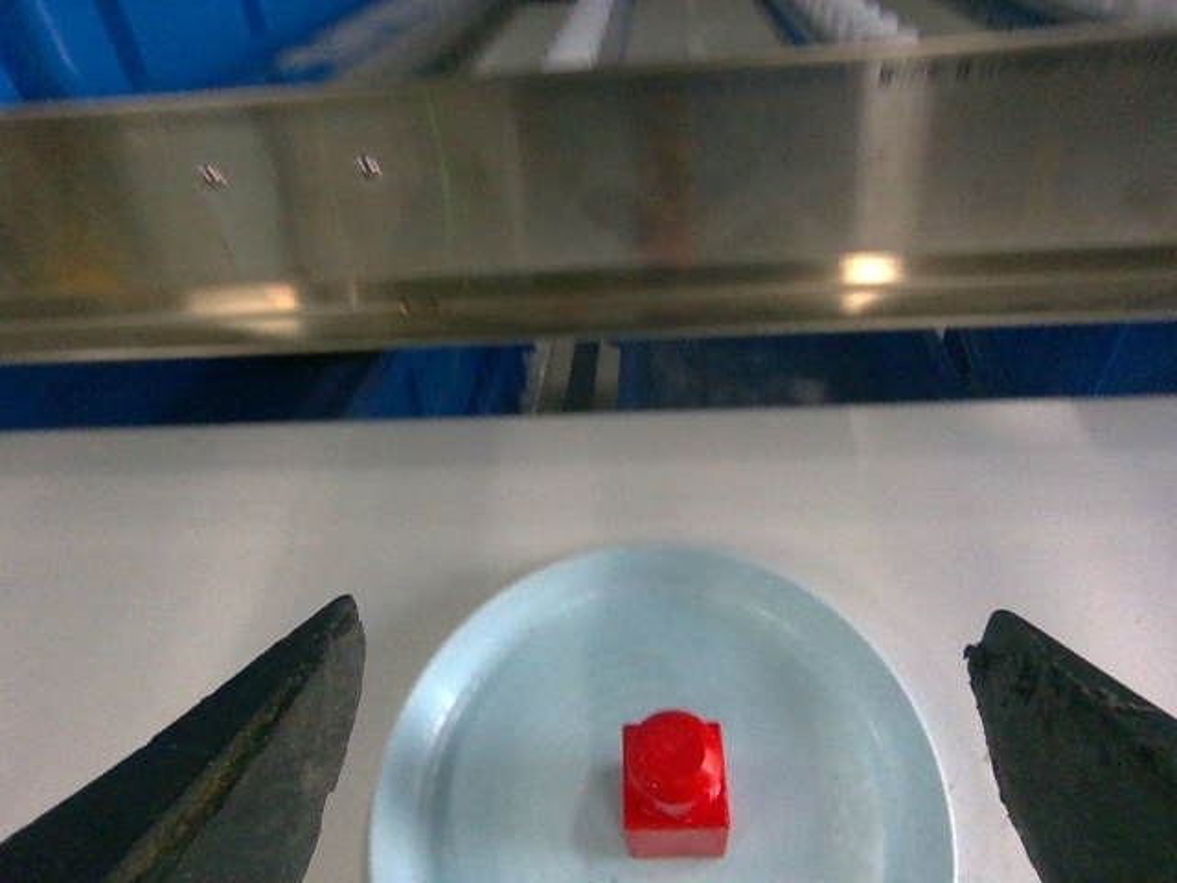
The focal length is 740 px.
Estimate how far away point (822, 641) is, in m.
0.27
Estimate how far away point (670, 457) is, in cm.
34.6
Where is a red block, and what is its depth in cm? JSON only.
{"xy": [675, 784], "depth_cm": 19.7}
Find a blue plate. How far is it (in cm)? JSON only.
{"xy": [532, 738], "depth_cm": 25.8}
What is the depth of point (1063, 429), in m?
0.34
